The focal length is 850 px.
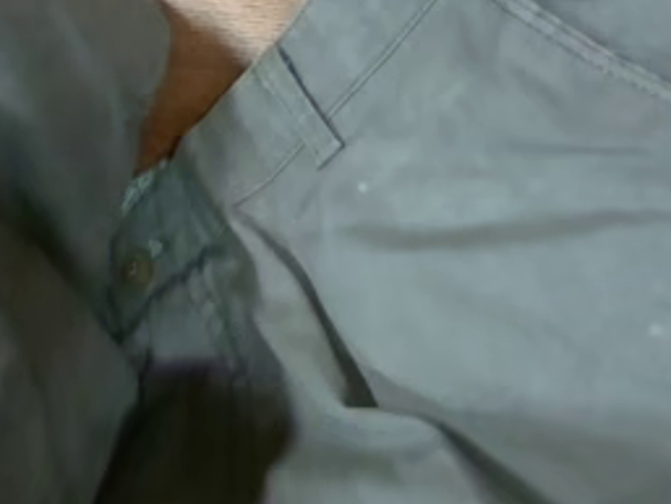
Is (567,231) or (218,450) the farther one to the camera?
(218,450)

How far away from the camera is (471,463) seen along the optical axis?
25.5 centimetres

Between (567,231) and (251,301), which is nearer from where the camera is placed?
(567,231)

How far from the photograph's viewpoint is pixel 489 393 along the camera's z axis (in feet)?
0.855

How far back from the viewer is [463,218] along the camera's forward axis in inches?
10.36

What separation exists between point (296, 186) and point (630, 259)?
0.110 m

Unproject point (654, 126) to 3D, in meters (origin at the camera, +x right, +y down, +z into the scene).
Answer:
(0.090, -0.035, 0.234)

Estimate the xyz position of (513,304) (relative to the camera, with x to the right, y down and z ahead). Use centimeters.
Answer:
(5.4, 1.5, 25.7)

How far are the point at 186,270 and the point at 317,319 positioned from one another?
52 millimetres

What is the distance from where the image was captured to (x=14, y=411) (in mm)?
220

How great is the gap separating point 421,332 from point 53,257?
119mm

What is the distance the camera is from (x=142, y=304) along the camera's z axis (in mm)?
306

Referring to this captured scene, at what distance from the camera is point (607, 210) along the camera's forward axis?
0.244 metres

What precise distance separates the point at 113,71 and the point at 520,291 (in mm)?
151

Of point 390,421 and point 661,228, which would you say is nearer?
point 661,228

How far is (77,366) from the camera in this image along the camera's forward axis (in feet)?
0.815

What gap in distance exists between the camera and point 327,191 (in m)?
0.281
